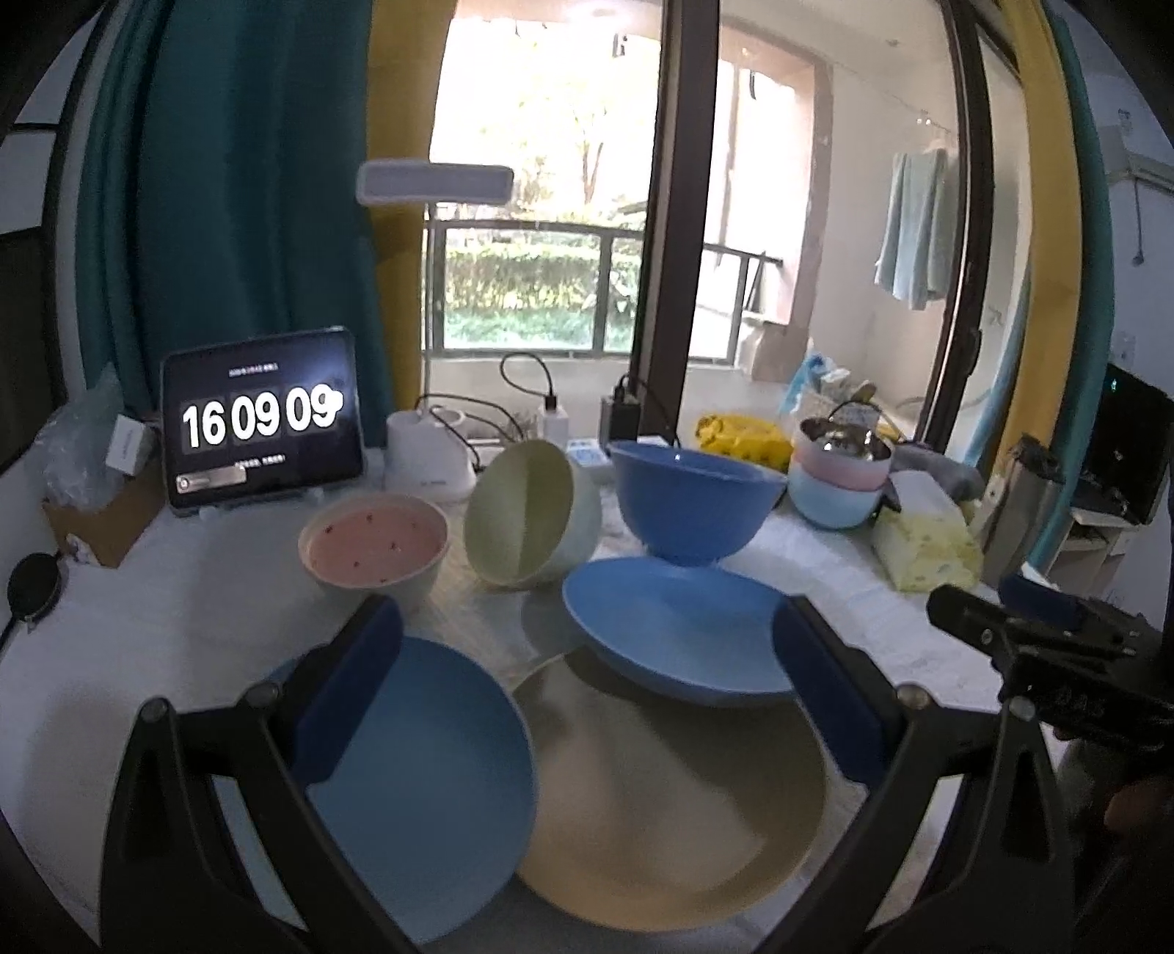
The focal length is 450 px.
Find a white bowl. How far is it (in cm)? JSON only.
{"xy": [413, 528], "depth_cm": 36.0}
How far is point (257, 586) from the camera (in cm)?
30.3
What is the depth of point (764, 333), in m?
2.143
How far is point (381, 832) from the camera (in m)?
0.155
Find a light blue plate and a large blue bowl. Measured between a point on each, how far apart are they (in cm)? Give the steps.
Light blue plate: at (687, 634), depth ≈ 32.6 cm
Large blue bowl: at (695, 508), depth ≈ 34.3 cm
Difference in the image plane ≈ 9.7 cm
Depth difference = 34.3 - 32.6 = 1.7 cm
Total distance = √(difference in the image plane² + depth difference²) = √(9.7² + 1.7²) = 9.8 cm
